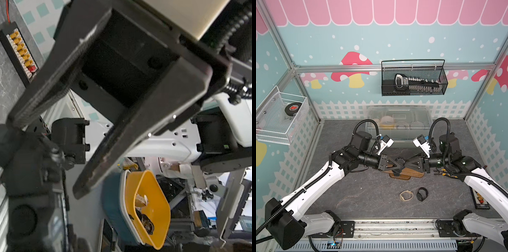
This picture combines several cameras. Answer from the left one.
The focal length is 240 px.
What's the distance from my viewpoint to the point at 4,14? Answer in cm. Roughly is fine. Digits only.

50

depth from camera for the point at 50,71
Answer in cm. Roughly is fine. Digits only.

12

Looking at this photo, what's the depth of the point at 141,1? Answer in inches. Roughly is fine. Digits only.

6

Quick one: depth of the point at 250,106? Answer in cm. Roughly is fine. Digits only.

38

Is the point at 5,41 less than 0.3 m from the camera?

no

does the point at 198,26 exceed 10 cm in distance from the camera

yes

